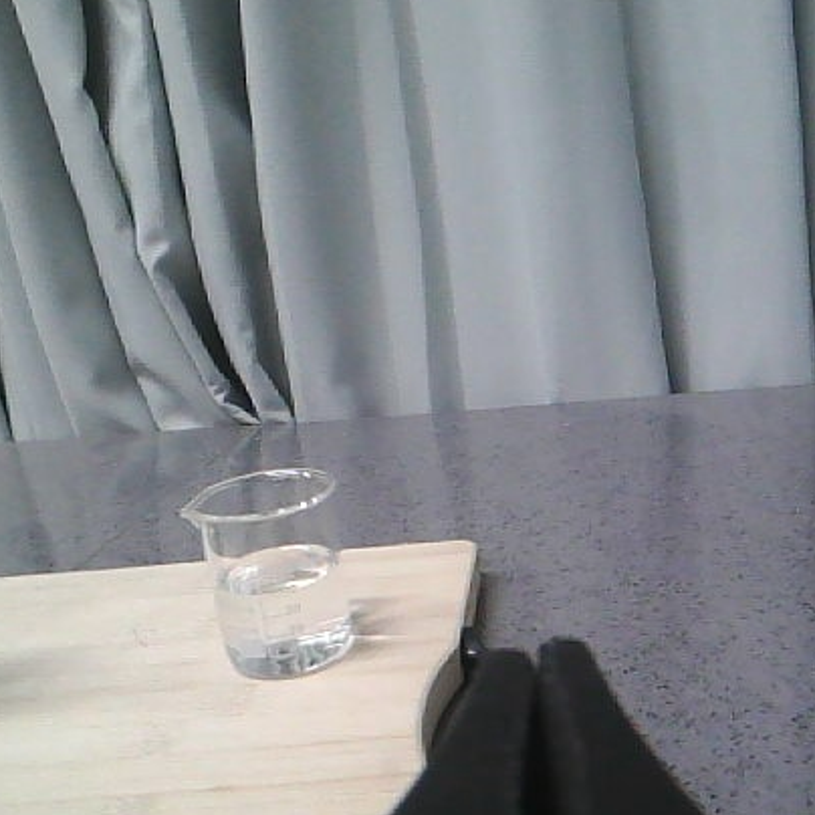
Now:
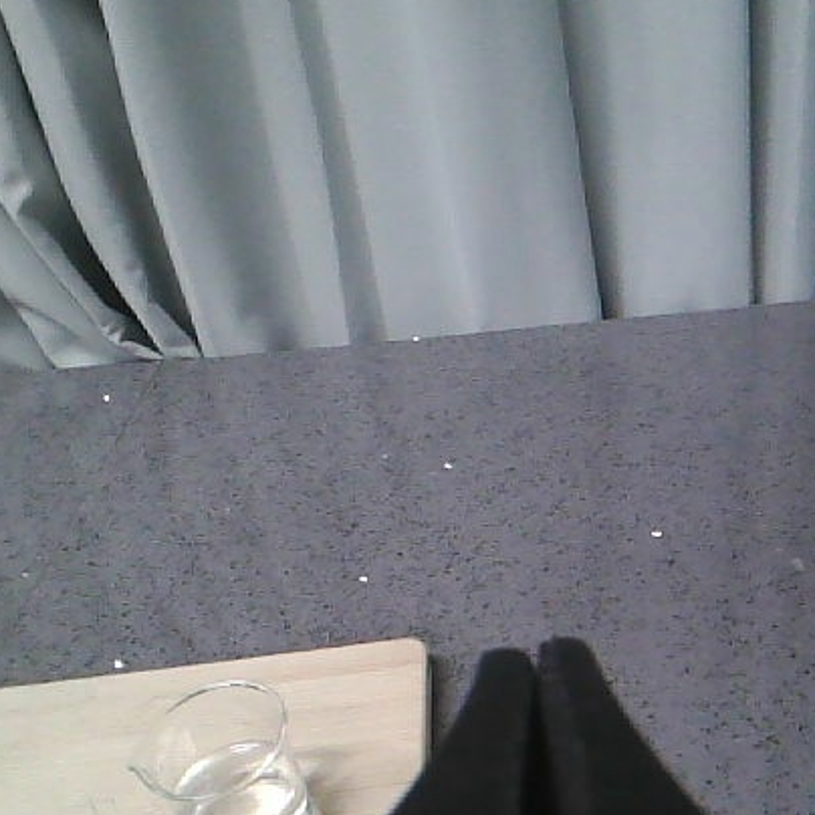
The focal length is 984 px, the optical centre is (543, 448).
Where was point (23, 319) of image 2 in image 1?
[139, 386]
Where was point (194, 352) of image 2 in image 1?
[288, 416]
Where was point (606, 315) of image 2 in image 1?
[675, 390]
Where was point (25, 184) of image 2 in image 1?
[163, 243]
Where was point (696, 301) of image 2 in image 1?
[761, 379]
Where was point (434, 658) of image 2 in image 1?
[484, 573]
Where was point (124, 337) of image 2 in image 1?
[227, 399]
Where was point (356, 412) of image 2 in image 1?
[430, 445]
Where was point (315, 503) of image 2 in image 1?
[383, 492]
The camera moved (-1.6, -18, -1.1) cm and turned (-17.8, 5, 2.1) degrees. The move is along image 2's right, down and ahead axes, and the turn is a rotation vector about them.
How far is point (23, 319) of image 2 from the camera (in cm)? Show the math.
Same point in image 1: (139, 386)
Lens distortion: small
Corrected for the turn = (139, 386) rotated by (17.8, -5, -2.1) degrees = (-8, 71)
Shift in y = 71 - 319 = -248 px
Pixels from centre = 71 - 448 = -377 px
Depth = (focal length · move down - pixels from centre · move ahead) / shift = (984 · (-18) - (-377) · (-1.1)) / (-248) = (-17712 - 414.7) / (-248) = -18126.7 / (-248) = 73.1 cm
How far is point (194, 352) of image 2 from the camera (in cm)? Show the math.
Same point in image 1: (288, 416)
Lens distortion: small
Corrected for the turn = (288, 416) rotated by (17.8, -5, -2.1) degrees = (168, 103)
Shift in y = 103 - 352 = -249 px
Pixels from centre = 103 - 448 = -345 px
Depth = (focal length · move down - pixels from centre · move ahead) / shift = (984 · (-18) - (-345) · (-1.1)) / (-249) = (-17712 - 379.5) / (-249) = -18091.5 / (-249) = 72.7 cm
